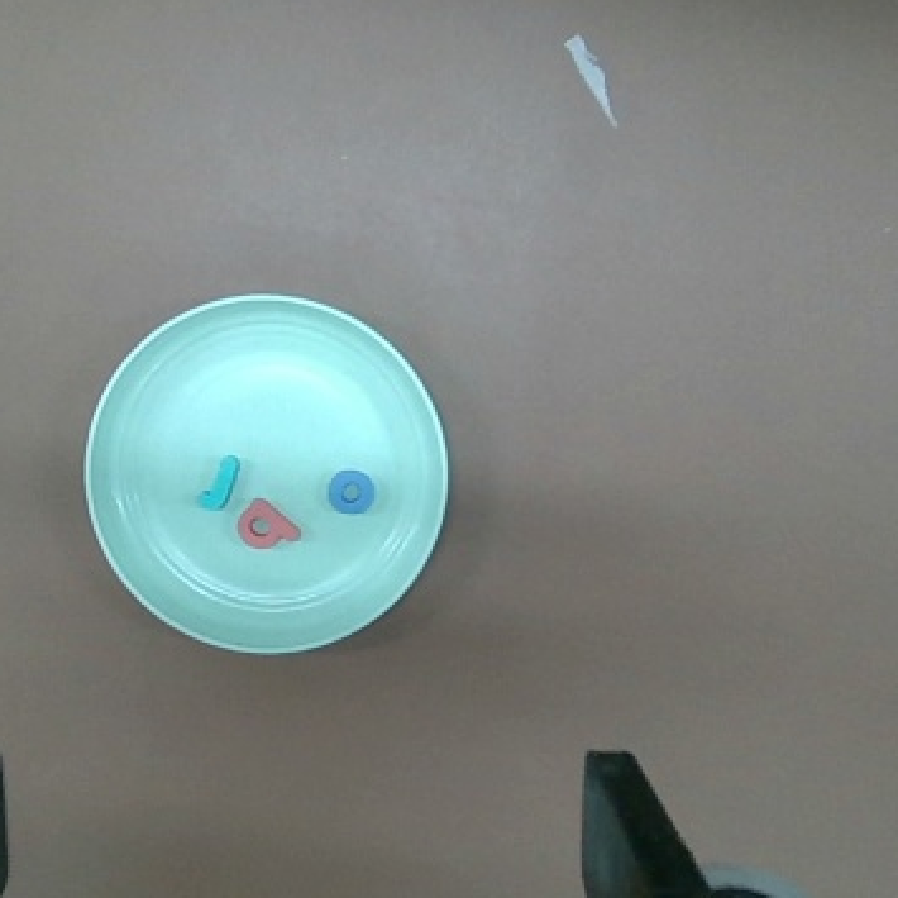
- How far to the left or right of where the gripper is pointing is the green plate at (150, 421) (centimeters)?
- 10.9 cm to the left
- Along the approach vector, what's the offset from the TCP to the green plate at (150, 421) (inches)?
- 15.5 in
